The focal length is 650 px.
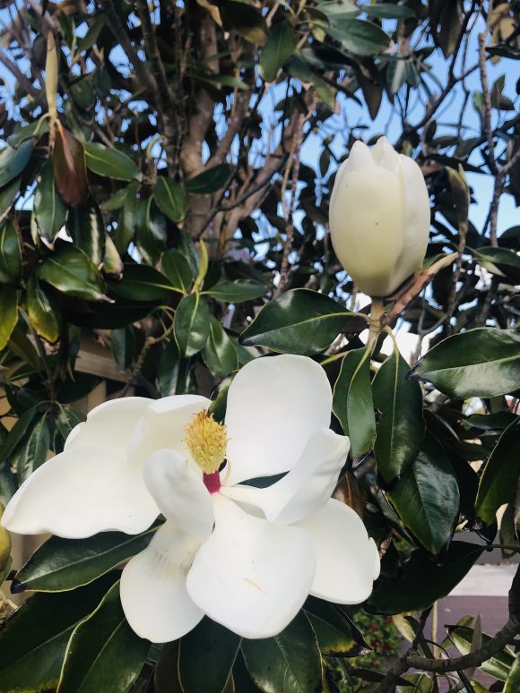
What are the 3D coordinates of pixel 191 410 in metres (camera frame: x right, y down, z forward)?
(-0.05, 0.05, 0.47)

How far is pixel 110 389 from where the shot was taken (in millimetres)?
1893

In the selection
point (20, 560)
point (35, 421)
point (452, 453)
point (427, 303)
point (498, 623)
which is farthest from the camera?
point (498, 623)

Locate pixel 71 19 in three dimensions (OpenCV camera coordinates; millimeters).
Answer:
(-467, -811, 1626)

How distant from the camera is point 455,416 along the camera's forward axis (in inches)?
39.9

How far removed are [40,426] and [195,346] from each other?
325 millimetres

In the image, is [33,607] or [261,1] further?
[261,1]

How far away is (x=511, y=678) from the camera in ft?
1.73

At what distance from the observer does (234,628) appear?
0.36 m

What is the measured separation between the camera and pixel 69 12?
1841 millimetres

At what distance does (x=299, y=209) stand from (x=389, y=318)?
3.76 feet

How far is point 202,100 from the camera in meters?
1.56

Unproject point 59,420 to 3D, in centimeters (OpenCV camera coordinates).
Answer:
(-32, 12, 103)

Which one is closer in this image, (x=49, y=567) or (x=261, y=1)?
(x=49, y=567)

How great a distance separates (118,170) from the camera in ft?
3.27

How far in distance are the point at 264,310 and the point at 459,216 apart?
595 millimetres

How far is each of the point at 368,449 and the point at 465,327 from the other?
877 millimetres

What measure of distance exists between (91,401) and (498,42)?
146 cm

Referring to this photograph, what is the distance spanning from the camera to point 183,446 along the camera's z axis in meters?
0.49

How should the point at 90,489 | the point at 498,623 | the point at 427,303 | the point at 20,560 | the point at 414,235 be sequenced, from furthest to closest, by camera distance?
1. the point at 498,623
2. the point at 20,560
3. the point at 427,303
4. the point at 414,235
5. the point at 90,489

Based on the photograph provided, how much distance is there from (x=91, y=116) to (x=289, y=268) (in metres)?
0.59

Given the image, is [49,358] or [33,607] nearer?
[33,607]

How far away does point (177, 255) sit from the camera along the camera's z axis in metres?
1.03
